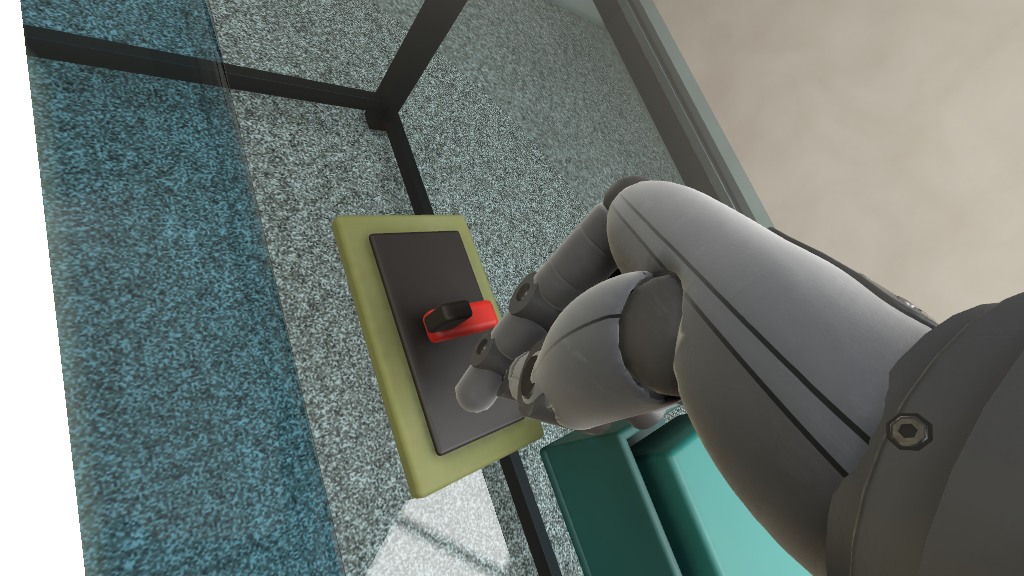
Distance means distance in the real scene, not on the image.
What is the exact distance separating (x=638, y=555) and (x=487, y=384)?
10.9 centimetres

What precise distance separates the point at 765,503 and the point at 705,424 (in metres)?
0.013

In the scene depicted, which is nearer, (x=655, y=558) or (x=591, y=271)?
(x=591, y=271)

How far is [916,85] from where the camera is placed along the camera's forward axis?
1913 mm

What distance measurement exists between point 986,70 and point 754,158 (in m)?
0.872

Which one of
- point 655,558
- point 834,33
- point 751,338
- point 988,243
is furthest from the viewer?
point 834,33

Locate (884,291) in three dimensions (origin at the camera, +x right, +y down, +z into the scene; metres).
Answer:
(0.058, 0.001, 0.069)

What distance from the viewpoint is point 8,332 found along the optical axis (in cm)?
8.2

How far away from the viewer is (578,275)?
0.140 metres

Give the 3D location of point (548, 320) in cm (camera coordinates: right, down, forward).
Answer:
(1.2, 1.1, 14.9)

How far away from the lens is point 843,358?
0.056 meters

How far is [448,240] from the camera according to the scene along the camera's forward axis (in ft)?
0.767

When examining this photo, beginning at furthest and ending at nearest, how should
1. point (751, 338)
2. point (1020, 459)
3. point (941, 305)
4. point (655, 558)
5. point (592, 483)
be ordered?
point (941, 305) > point (592, 483) > point (655, 558) > point (751, 338) > point (1020, 459)

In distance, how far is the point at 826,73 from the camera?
6.997 feet

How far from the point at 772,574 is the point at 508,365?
161mm

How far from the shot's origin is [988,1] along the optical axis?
1.738m

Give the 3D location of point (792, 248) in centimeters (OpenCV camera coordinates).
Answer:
(5.0, -0.7, 7.9)

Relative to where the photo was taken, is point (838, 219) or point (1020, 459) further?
point (838, 219)

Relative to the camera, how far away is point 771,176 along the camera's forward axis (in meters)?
2.353

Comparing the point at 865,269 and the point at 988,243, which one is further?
the point at 865,269

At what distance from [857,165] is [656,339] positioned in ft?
8.627

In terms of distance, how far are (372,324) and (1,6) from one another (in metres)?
0.135

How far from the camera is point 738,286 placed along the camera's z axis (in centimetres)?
7.2
